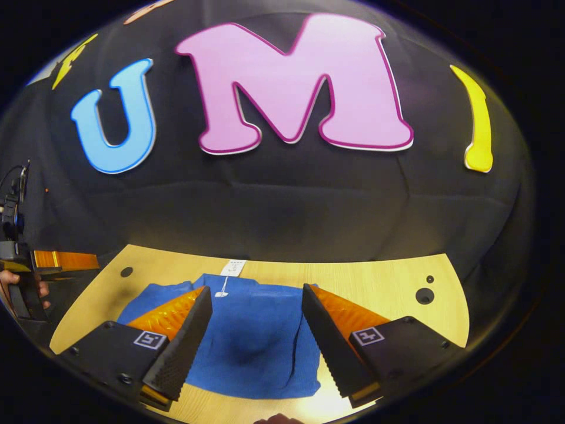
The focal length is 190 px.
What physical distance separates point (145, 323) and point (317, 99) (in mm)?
335

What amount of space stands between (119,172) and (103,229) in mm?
466

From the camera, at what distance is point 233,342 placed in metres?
0.265

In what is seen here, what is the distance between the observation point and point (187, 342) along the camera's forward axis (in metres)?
0.067

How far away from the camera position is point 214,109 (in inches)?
10.07

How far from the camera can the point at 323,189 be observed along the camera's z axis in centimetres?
33.6

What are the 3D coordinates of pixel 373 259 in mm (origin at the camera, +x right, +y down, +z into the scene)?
(248, 140, 448)

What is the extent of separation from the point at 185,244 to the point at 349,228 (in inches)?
18.12

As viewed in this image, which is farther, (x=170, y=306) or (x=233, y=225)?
(x=233, y=225)

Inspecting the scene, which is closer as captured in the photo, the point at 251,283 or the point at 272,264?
the point at 251,283

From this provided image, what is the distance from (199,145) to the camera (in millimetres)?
303

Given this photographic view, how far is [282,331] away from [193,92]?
514mm

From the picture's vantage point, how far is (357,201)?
0.340 metres

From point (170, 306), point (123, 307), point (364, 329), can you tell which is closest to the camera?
point (364, 329)

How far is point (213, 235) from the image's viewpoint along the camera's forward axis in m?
0.464

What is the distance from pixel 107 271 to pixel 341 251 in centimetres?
79.7

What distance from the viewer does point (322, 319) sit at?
97mm

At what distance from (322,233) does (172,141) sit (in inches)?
15.16

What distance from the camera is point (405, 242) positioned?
1.283 feet

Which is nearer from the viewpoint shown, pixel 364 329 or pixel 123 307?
pixel 364 329

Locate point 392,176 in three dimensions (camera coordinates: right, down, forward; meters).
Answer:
(0.203, -0.071, 0.296)

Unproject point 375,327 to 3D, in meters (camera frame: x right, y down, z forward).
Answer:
(0.051, 0.064, 0.070)

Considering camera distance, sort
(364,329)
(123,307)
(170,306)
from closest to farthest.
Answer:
(364,329) → (170,306) → (123,307)
